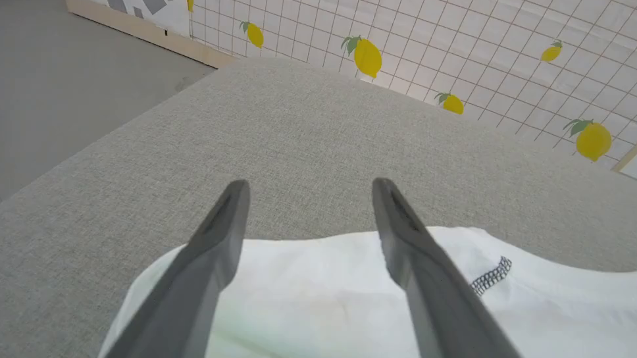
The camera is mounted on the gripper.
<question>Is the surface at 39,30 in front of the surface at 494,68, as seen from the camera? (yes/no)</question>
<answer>No.</answer>
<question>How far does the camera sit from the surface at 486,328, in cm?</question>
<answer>7.1</answer>
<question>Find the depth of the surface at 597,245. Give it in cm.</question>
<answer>24.9</answer>
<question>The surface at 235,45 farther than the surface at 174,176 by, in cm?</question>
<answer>75.5</answer>
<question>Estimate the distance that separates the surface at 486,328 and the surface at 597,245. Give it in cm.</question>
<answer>24.9</answer>
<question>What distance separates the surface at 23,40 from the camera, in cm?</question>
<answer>95.8</answer>
